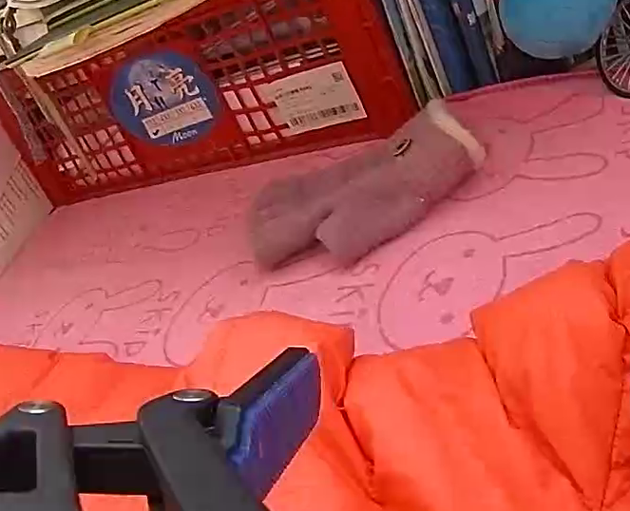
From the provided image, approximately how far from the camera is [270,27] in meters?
0.436

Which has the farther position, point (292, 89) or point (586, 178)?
point (292, 89)

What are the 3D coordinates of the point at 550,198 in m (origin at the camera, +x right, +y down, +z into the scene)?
(0.114, -0.027, 0.331)

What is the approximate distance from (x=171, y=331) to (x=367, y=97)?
0.620 feet

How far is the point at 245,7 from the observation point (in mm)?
429

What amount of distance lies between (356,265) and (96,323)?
18.1 cm

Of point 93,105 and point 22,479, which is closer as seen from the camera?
point 22,479

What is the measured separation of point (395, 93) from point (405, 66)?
0.018 m

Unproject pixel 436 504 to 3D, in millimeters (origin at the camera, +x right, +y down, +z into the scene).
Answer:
(32, 72, 194)

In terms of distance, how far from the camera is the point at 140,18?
14.60 inches

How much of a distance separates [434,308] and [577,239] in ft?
0.233

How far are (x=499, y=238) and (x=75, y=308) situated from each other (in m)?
0.290

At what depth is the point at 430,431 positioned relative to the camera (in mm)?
211

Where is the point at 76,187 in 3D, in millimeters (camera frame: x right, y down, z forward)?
(-214, -55, 607)

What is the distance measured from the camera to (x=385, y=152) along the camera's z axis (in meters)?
0.388

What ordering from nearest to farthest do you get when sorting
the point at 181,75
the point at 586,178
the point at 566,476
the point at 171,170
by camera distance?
1. the point at 566,476
2. the point at 586,178
3. the point at 181,75
4. the point at 171,170

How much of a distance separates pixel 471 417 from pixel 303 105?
299mm

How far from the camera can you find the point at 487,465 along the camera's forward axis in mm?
197

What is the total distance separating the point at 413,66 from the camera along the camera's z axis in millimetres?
437

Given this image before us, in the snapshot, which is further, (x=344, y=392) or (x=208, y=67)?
(x=208, y=67)

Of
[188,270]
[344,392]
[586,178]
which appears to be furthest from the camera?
[188,270]

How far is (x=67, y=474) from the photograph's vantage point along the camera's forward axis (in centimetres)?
8.4

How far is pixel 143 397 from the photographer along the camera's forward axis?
31.2cm
